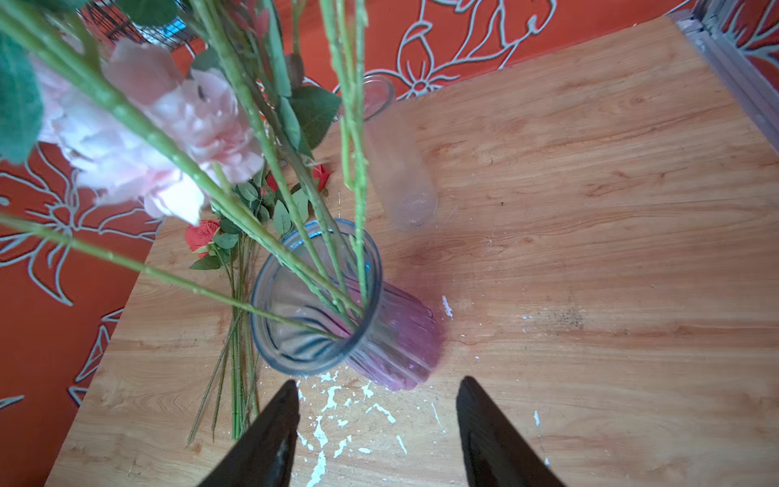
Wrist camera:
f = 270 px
How far do I shift left or right to line up with the vase located at (390, 345)?

1.1 cm to the right

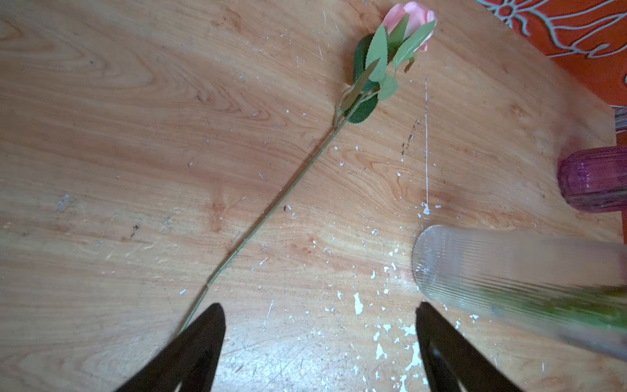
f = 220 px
How far do I shift left or right to line up with the leaf located at (419, 37)?

11.0 cm to the right

